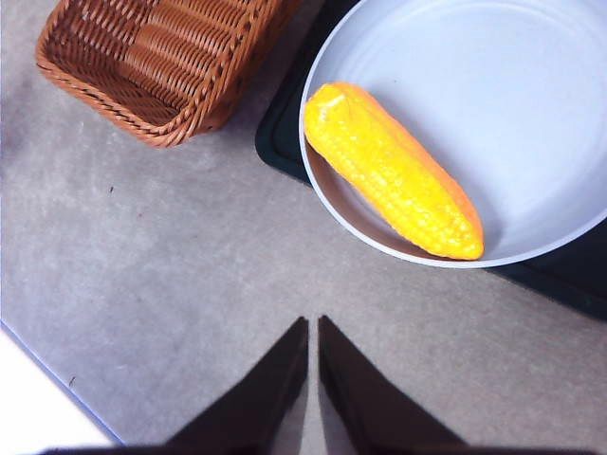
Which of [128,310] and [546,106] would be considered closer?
[546,106]

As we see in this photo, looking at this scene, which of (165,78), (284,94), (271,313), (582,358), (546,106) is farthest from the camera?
(165,78)

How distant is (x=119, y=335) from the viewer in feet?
1.08

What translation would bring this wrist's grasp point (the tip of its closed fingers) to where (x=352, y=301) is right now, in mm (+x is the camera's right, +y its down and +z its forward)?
(25, 19, 149)

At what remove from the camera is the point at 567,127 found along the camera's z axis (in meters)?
0.24

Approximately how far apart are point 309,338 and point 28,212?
392 mm

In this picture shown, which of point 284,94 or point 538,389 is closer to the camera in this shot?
point 538,389

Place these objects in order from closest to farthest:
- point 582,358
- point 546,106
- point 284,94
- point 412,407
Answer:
point 412,407
point 582,358
point 546,106
point 284,94

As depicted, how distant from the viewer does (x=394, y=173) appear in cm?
23.3

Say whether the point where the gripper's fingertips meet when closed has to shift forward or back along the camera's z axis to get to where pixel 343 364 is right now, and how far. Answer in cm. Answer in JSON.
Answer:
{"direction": "back", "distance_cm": 3.4}

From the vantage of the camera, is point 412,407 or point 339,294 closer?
point 412,407

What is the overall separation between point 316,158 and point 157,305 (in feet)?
0.55

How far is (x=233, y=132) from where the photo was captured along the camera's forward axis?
0.33m

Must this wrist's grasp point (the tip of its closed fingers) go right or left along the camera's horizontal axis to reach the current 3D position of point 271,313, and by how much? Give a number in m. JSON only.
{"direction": "left", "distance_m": 0.028}

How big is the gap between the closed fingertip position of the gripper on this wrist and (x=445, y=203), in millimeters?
130

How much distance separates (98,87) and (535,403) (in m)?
0.35

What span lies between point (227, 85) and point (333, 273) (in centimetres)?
13.9

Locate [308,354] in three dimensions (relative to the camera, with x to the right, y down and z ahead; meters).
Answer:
(-0.001, 0.032, 0.105)

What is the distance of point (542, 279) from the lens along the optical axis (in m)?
0.23

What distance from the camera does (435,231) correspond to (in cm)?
22.5

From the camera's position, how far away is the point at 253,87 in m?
0.33

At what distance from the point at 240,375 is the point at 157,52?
0.27m

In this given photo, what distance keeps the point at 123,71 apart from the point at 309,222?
0.22m

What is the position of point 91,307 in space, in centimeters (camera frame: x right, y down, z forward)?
(-17.7, 6.6, 34.6)

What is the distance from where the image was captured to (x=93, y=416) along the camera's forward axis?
32.4 centimetres

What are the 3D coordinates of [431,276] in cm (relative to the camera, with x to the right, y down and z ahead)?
(7.3, 3.0, 26.0)

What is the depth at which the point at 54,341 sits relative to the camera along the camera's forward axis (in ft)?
1.16
